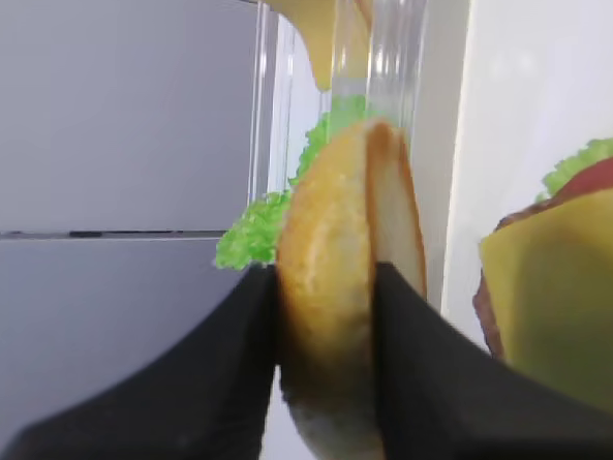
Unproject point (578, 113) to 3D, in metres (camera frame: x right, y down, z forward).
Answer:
(0.118, -0.051, 0.217)

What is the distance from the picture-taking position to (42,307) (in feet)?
2.58

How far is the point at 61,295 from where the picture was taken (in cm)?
79.3

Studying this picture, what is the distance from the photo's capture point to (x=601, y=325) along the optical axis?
164 mm

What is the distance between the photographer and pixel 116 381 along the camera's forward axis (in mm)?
856

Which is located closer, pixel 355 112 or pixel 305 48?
pixel 355 112

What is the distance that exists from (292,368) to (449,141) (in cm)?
21.1

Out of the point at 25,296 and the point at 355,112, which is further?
the point at 25,296

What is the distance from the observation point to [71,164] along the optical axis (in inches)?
29.80

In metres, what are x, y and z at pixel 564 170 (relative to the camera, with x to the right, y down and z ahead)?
(0.101, -0.023, 0.196)

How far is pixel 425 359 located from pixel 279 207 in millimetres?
308

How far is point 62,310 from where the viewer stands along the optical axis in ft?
2.62

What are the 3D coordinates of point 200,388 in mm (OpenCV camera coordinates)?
(-14, 21, 69)

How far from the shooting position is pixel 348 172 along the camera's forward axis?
111mm

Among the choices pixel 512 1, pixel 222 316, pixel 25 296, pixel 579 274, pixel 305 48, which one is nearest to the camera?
pixel 222 316

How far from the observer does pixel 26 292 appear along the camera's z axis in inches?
30.41

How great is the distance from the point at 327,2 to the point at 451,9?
106 millimetres

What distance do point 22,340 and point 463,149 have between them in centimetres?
75.0

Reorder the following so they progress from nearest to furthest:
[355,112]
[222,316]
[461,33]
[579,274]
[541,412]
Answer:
[541,412], [222,316], [579,274], [461,33], [355,112]

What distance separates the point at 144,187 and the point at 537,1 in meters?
0.68

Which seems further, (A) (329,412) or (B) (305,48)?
(B) (305,48)

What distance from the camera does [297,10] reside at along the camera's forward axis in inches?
14.14

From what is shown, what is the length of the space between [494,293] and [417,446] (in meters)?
0.15
